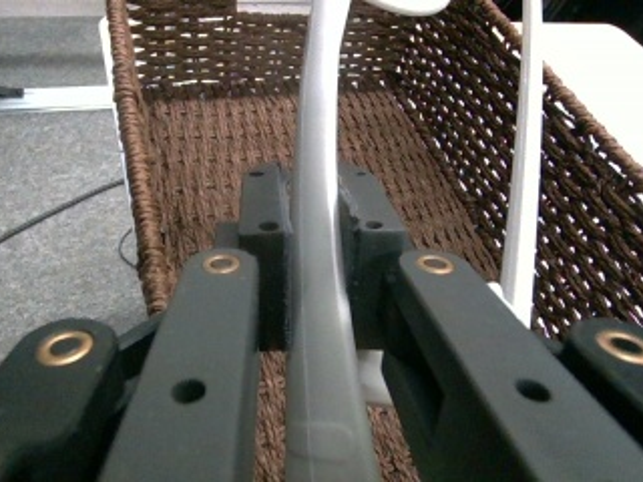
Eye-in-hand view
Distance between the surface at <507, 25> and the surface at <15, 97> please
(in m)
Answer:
1.575 metres
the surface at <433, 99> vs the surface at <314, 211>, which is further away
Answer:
the surface at <433, 99>
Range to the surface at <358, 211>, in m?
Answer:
0.095 metres
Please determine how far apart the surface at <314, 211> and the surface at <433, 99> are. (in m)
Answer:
0.342 metres
